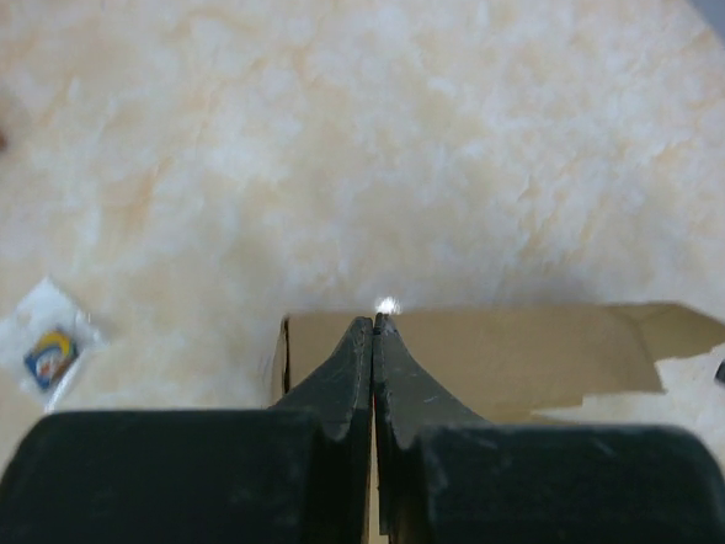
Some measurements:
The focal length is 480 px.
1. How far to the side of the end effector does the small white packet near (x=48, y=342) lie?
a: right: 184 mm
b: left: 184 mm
b
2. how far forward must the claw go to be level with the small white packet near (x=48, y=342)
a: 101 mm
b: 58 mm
b
